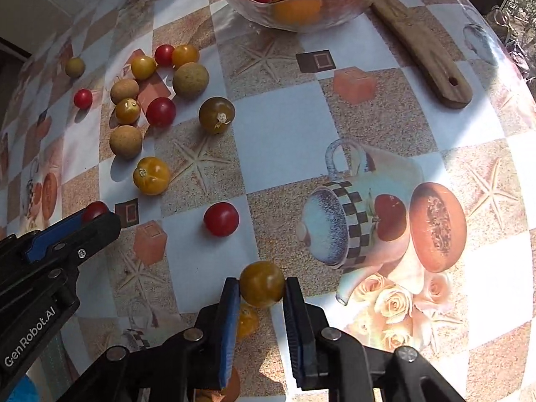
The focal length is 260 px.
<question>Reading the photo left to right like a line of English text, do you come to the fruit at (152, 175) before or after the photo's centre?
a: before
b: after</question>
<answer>a</answer>
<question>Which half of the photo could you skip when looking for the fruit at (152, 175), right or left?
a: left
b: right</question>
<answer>b</answer>
